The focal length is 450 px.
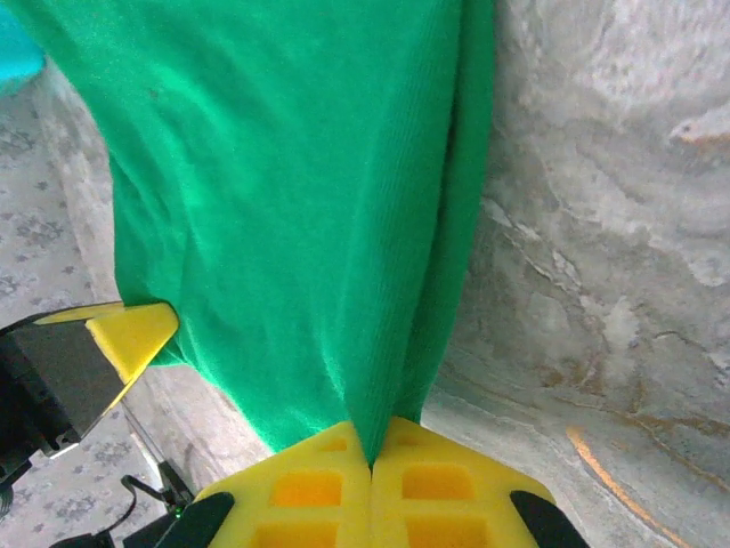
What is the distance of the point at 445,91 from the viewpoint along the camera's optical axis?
0.265ft

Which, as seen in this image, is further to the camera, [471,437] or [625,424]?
[471,437]

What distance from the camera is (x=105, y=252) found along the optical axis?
429mm

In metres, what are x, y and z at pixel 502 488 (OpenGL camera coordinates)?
(0.020, -0.031, -0.064)

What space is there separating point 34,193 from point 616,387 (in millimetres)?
691

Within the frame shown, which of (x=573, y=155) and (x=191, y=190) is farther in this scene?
(x=191, y=190)

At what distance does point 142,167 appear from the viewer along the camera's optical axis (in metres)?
0.212

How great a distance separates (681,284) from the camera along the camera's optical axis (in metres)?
0.070

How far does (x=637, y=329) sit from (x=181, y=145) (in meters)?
0.167

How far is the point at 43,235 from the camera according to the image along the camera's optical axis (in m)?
0.579

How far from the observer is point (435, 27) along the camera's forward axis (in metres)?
0.079

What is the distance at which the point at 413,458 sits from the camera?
73 millimetres

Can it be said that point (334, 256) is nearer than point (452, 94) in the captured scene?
No

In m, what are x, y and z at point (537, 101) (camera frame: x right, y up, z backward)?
(0.030, 0.031, -0.079)

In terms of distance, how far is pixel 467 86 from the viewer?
82mm

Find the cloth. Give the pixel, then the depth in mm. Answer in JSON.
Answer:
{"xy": [297, 193], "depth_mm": 132}

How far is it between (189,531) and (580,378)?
73 millimetres

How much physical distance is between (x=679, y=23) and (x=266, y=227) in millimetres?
118
